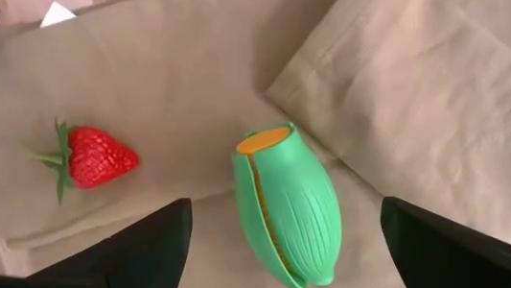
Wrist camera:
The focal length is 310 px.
(1) If this image were displayed normally, would the red strawberry at pixel (94, 159) show up on the right or left half?
Solution: Left.
(2) After a horizontal flip of this photo, the red strawberry at pixel (94, 159) would be on which side of the gripper: right or left?
Solution: Right.
